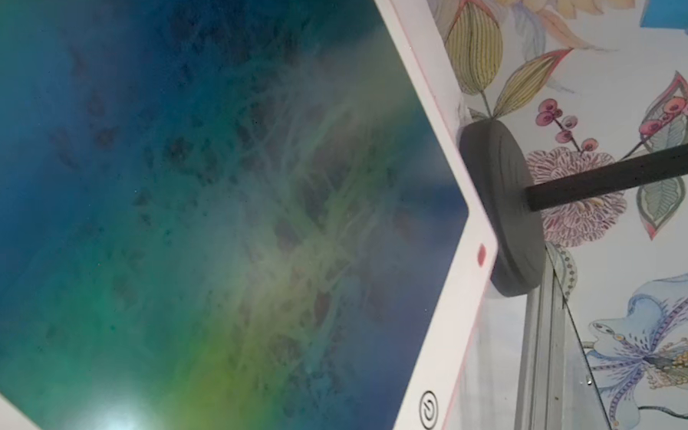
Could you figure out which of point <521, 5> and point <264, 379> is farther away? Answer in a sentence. That would be point <521, 5>.
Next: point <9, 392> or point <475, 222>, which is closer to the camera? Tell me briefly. Point <9, 392>, it seems.
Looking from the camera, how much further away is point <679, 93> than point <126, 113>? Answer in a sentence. Point <679, 93> sits 34.9 centimeters further back.
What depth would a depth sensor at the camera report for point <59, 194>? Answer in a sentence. That's 9.1 centimeters.
